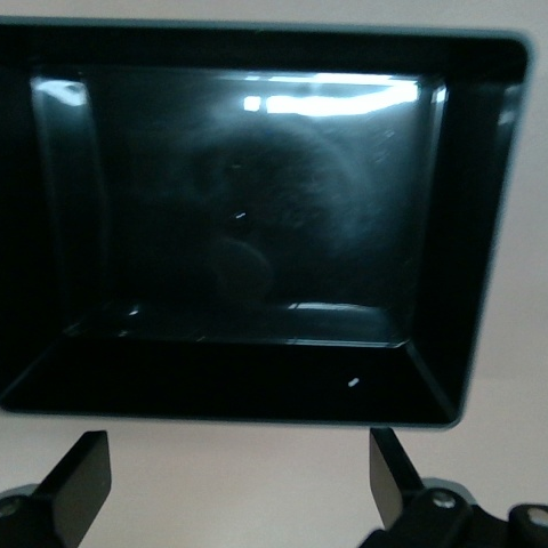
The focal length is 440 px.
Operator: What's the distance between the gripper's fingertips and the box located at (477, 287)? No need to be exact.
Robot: around 19cm
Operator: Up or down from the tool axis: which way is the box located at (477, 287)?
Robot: up
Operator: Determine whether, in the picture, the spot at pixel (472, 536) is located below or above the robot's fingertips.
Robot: below
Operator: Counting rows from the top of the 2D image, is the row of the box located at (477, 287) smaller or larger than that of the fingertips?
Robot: smaller
